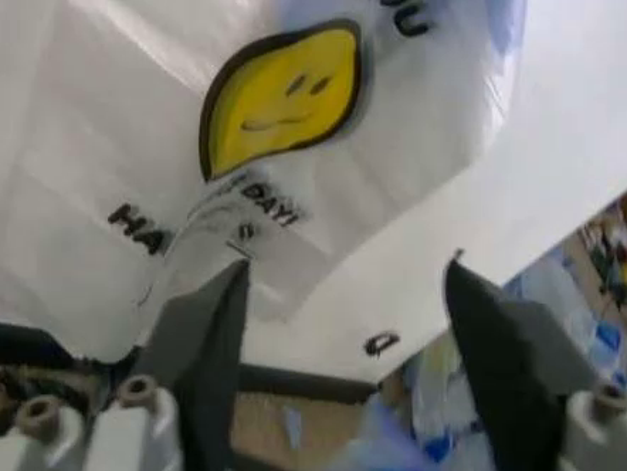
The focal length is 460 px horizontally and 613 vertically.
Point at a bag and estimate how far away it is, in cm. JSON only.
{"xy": [257, 107], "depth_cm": 26.8}
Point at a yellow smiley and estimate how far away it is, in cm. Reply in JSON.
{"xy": [285, 94], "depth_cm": 27.9}
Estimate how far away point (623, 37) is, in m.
0.404
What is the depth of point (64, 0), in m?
0.235
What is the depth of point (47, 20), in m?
0.261
